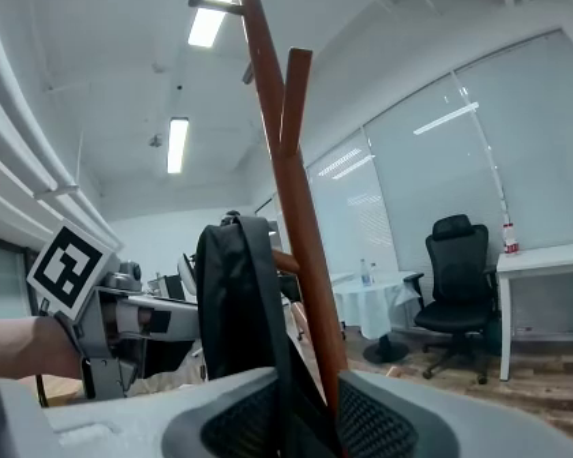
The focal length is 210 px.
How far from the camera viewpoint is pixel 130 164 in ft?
10.75

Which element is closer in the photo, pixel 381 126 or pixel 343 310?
pixel 343 310

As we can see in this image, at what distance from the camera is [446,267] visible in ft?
4.40

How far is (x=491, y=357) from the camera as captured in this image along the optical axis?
2.871ft

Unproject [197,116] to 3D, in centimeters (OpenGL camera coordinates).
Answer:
(-132.2, 169.2, -289.4)

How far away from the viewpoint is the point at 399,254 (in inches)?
76.18

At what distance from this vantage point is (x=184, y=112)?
2725 millimetres

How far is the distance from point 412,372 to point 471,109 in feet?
7.33

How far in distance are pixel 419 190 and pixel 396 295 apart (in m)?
1.07

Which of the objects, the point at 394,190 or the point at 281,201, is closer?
the point at 281,201

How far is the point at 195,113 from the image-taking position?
2.83 m

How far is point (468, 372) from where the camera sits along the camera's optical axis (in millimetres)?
867

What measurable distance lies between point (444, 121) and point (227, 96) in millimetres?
2625

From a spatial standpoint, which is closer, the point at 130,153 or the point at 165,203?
the point at 130,153

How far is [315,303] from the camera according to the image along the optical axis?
0.18 meters

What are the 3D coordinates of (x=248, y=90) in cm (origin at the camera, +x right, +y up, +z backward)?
(-53.9, 193.1, -270.4)

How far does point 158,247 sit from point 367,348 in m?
3.94

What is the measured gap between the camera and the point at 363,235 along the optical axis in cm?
230.8

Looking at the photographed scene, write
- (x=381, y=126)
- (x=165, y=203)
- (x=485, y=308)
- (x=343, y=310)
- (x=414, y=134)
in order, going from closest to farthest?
1. (x=485, y=308)
2. (x=343, y=310)
3. (x=414, y=134)
4. (x=381, y=126)
5. (x=165, y=203)

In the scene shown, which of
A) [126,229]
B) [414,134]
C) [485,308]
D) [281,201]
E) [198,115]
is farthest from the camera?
[126,229]

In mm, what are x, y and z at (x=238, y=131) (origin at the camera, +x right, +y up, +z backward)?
(-842, 1696, -3515)

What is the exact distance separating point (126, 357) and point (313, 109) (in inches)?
131.67

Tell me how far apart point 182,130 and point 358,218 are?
232.8 centimetres
